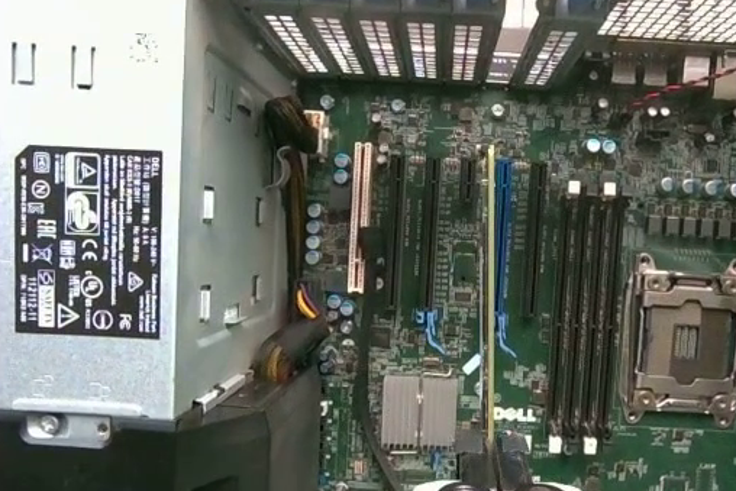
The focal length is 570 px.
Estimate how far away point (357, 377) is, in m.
0.339
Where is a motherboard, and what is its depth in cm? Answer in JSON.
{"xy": [636, 235], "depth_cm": 33.8}
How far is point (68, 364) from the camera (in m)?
0.195
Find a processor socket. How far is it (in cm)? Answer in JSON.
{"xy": [687, 322], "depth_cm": 33.8}
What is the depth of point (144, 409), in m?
0.197
